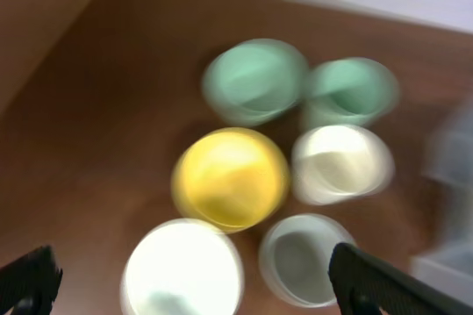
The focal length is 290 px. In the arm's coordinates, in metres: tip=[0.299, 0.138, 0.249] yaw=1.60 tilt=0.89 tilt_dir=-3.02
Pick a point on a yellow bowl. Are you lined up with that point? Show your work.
Yellow bowl: at (230, 181)
Spot straight below the gripper: (221, 279)
Gap right in the picture: about 0.014 m
Gap up in the picture: about 0.119 m
Picture right, in the arm's axes = (cos(yaw), sin(yaw)) = (cos(1.60), sin(1.60)) = (-0.029, 1.000)
Picture up, in the arm's axes = (-sin(yaw), cos(yaw)) = (-1.000, -0.029)
Move = gap right * picture right + gap up * picture up = 0.014 * (-0.029, 1.000) + 0.119 * (-1.000, -0.029) = (-0.119, 0.011) m
Target = tip + move = (0.299, 0.138) + (-0.119, 0.011) = (0.180, 0.149) m
Length of the move = sqrt((-0.119)^2 + 0.011^2) = 0.120 m
Lined up (within 0.02 m)? 0.120 >= 0.02, so no
